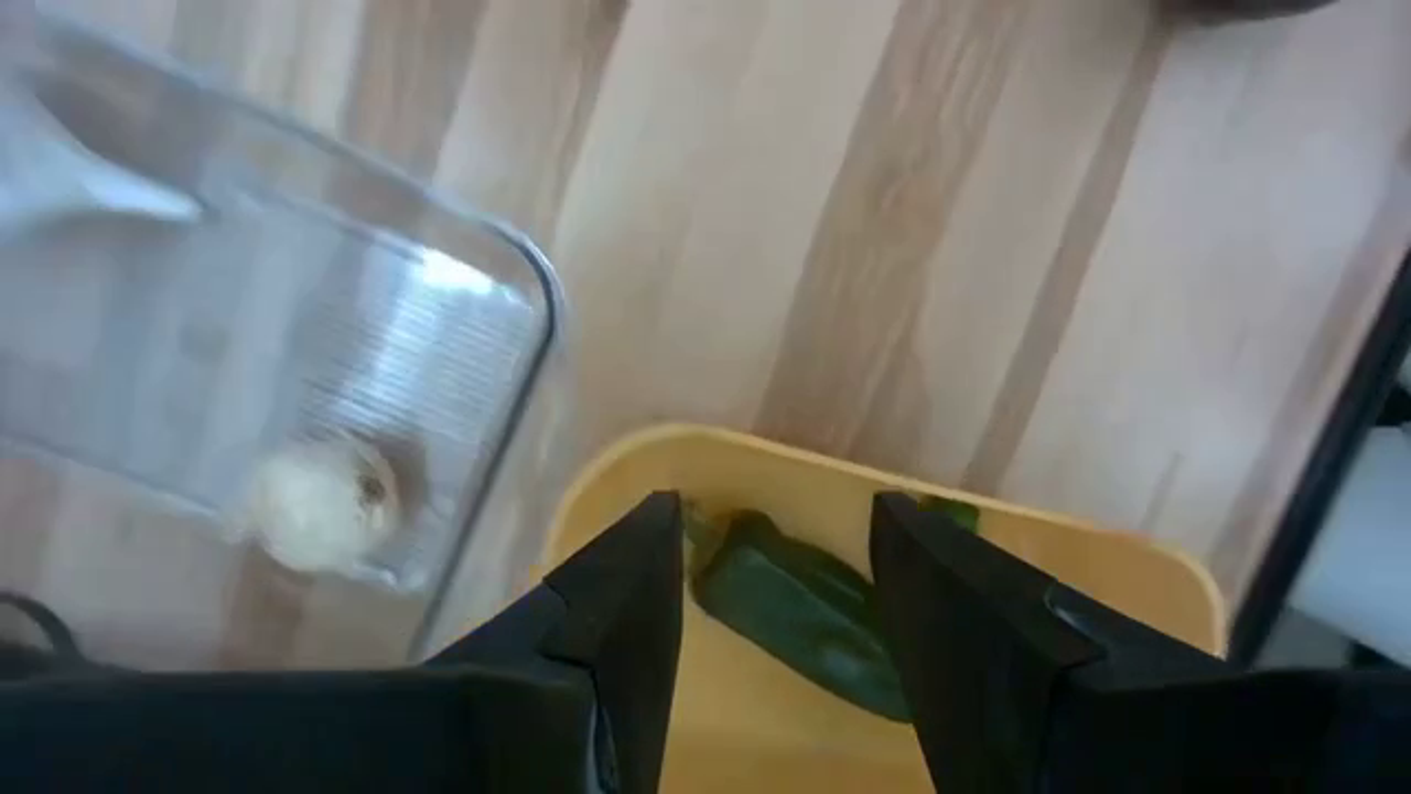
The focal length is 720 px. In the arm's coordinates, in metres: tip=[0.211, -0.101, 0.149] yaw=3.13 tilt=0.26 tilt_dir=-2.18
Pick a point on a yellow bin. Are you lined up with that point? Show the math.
Yellow bin: at (766, 735)
Going straight down, the gripper lands at: (680, 399)
Error right in the picture ≈ 0.033 m
Error up in the picture ≈ -0.135 m
Picture right, in the arm's axes = (cos(yaw), sin(yaw)) = (cos(3.13), sin(3.13)) = (-1.000, 0.012)
Picture up, in the arm's axes = (-sin(yaw), cos(yaw)) = (-0.012, -1.000)
Move = error right · picture right + error up · picture up = 0.033 · (-1.000, 0.012) + (-0.135) · (-0.012, -1.000) = (-0.031, 0.135) m
Target = tip + move = (0.211, -0.101) + (-0.031, 0.135) = (0.180, 0.034) m
Length of the move = √((-0.031)² + 0.135²) = 0.139 m
Lined up (within 0.02 m)? 0.139 ≥ 0.02, so no
